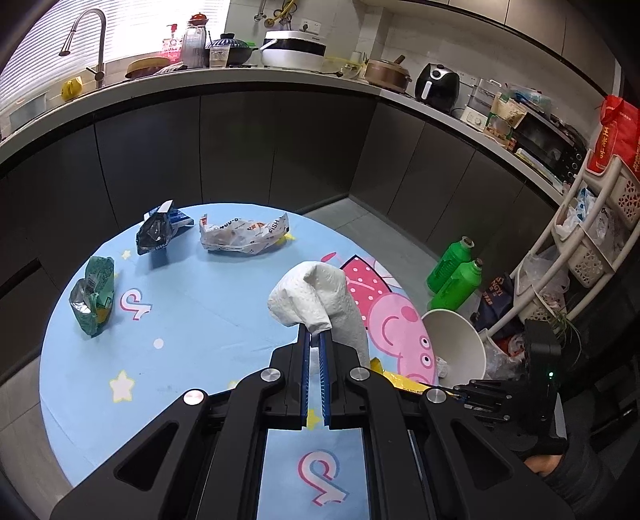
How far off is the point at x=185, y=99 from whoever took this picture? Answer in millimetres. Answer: approximately 529 mm
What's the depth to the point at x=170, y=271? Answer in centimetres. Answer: approximately 30.9 cm
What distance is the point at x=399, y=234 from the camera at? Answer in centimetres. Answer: approximately 148.5 cm
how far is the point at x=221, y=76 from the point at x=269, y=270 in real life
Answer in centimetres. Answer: approximately 67.2 cm
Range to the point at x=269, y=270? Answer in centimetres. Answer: approximately 34.6 cm
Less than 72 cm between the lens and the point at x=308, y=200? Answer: no
